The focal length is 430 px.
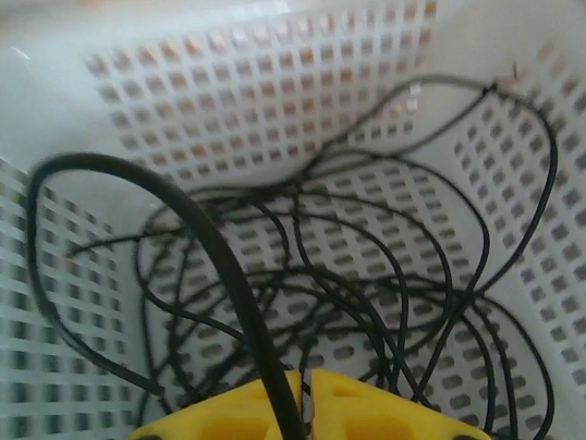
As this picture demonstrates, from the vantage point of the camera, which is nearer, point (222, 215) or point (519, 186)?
point (519, 186)

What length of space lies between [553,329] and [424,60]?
6.01 inches

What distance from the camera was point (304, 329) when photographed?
8.30 inches

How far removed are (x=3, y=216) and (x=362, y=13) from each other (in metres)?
0.17

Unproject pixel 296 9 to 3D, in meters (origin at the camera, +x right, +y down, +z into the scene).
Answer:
(0.002, -0.092, 0.188)

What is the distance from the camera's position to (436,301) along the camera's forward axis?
0.21 m

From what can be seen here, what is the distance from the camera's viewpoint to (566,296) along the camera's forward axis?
0.638ft

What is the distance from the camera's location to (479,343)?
20.2 cm

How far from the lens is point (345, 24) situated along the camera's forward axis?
20.0 cm

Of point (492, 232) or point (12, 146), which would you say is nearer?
point (12, 146)

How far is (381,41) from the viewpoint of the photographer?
0.698 ft

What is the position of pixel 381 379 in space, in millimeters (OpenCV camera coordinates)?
(42, 76, 198)

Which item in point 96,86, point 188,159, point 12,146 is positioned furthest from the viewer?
point 188,159

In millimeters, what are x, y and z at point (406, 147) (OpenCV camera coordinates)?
(70, -44, 261)

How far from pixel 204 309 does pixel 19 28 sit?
142 millimetres

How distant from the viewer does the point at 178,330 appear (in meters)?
0.21

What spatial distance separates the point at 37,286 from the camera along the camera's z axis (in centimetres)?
15.5

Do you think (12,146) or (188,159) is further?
(188,159)

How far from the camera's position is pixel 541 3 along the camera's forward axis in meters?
0.19

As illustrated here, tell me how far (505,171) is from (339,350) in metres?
0.13

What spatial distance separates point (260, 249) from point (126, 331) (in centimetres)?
7.8

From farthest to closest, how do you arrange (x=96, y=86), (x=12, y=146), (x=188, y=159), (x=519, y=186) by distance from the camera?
(x=188, y=159) > (x=519, y=186) > (x=96, y=86) > (x=12, y=146)

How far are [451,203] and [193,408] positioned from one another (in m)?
0.21
